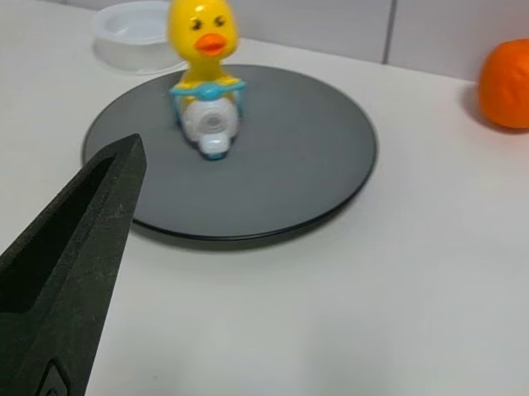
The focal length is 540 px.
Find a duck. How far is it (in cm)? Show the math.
Position in the image: (204, 28)
Edge pixels: (167, 35), (237, 27)
Size in pixels = √((237 - 167)² + (35 - 27)²) = 70 px
Actual size ≈ 5.2 cm
Depth = focal length × actual size / size in pixels = 540 × 5.2 / 70 = 40.1 cm
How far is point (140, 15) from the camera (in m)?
0.62
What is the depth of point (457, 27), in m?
0.53
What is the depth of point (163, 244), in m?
0.36
